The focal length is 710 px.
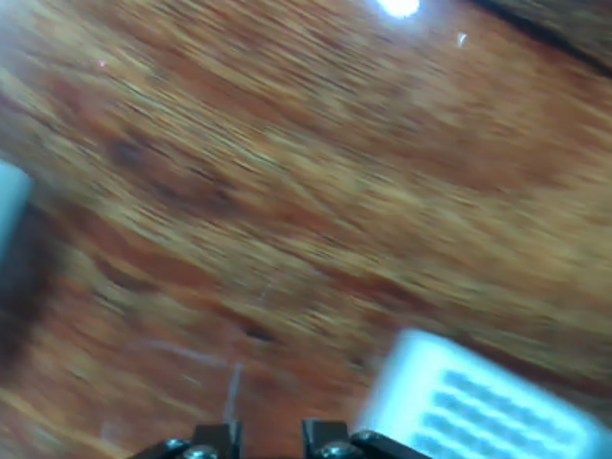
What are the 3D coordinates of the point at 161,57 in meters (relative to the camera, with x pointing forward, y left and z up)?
(0.382, 0.078, 0.092)

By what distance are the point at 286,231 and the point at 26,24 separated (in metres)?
0.179

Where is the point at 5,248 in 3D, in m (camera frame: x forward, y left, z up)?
(0.377, 0.161, -0.010)

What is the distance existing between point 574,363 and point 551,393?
20 millimetres

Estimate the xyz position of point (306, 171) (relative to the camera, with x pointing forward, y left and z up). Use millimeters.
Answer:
(382, 0, 31)

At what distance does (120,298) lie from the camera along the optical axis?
1.241ft

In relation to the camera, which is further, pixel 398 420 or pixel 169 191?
pixel 169 191

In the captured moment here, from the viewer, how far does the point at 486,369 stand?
326 millimetres

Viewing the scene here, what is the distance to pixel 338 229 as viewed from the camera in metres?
0.381

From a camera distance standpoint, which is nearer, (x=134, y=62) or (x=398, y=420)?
(x=398, y=420)

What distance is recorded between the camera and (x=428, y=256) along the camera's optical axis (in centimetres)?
38.2

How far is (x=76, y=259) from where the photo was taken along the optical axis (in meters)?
0.378

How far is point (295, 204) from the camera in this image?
38.1 centimetres

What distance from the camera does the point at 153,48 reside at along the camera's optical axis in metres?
0.382

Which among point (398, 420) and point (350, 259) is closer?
point (398, 420)

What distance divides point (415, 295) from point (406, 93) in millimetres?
108

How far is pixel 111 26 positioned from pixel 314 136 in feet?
0.408

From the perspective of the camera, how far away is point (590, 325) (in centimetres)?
38.2

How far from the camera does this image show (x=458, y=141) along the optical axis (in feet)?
1.258

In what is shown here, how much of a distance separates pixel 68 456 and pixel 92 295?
86mm

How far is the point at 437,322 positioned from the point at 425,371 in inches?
2.41
